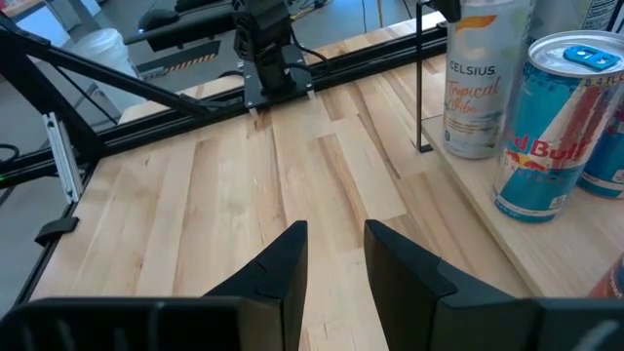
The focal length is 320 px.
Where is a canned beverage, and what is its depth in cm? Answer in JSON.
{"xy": [566, 98], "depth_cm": 17.9}
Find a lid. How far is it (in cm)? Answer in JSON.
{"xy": [577, 53], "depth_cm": 18.4}
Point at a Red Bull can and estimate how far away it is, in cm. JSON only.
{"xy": [601, 180], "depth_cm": 24.8}
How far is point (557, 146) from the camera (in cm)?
20.0
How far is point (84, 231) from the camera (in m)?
0.452
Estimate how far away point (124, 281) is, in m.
0.372
